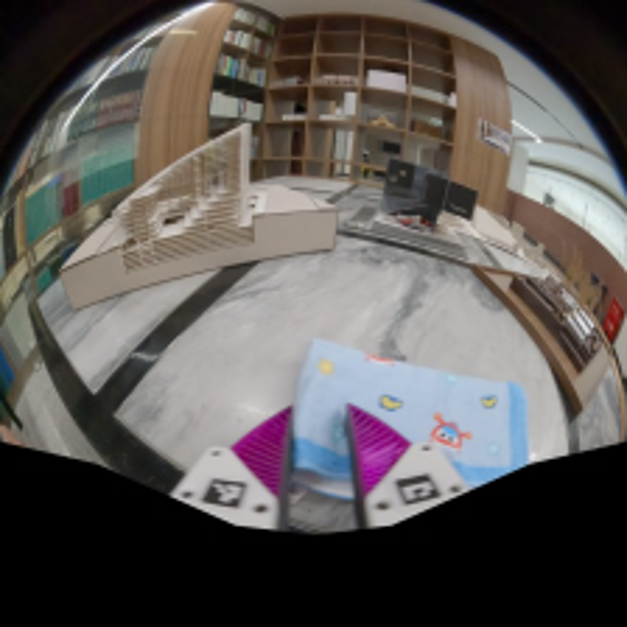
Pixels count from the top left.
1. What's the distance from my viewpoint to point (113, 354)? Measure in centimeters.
The camera is 22.3 centimeters from point (113, 354).
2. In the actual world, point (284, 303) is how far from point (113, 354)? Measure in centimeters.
It's about 24.4 centimeters.
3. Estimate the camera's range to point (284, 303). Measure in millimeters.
It's roughly 332 millimeters from the lens.
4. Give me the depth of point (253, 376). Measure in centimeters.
Point (253, 376) sits about 23.2 centimeters away.
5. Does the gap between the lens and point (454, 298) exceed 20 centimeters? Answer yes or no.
Yes.
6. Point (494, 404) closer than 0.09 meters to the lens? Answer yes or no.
No.
